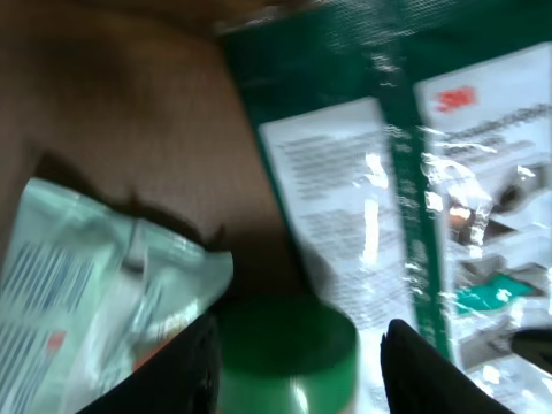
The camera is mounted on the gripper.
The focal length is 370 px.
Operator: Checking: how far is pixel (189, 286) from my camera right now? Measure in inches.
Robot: That's 6.3 in.
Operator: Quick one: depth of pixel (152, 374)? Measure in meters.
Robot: Close to 0.066 m.
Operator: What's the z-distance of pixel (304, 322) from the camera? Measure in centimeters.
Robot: 16.9 cm.
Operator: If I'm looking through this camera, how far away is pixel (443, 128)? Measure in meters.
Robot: Close to 0.200 m.
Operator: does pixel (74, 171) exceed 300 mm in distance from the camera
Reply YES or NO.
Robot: NO
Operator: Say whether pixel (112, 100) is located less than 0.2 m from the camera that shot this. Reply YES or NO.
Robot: YES
